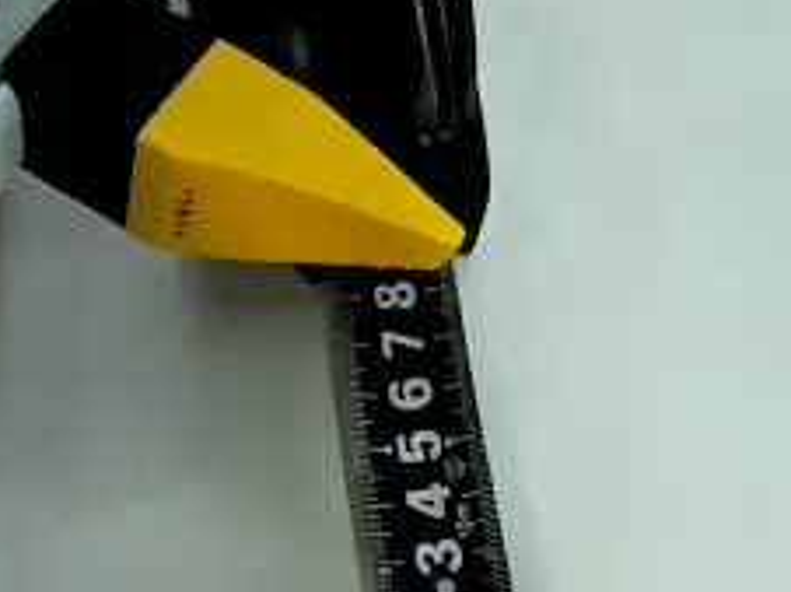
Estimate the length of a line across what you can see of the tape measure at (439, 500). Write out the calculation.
True span ≈ 2.2 cm
Edge pixels: (353, 517), (491, 491)
Span in the image = √((491 − 353)² + (517 − 491)²) = 140 px
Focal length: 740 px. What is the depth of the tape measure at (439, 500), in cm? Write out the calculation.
Depth = focal length × true span ÷ span in the image = 740 × 2.2 ÷ 140 = 11.6 cm
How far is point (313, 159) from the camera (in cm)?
9.7
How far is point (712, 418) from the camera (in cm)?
14.0
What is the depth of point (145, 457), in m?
0.141
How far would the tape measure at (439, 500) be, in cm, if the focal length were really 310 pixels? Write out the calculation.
Depth = focal length × true span ÷ span in the image = 310 × 2.2 ÷ 140 = 4.9 cm
